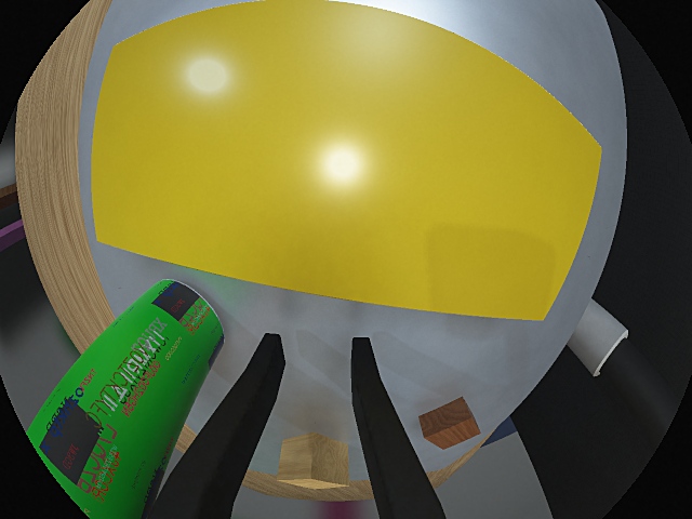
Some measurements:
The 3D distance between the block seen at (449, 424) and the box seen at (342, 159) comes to 18.8 centimeters.
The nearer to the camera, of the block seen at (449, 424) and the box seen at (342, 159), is the box.
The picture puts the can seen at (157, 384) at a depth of 5.1 centimeters.
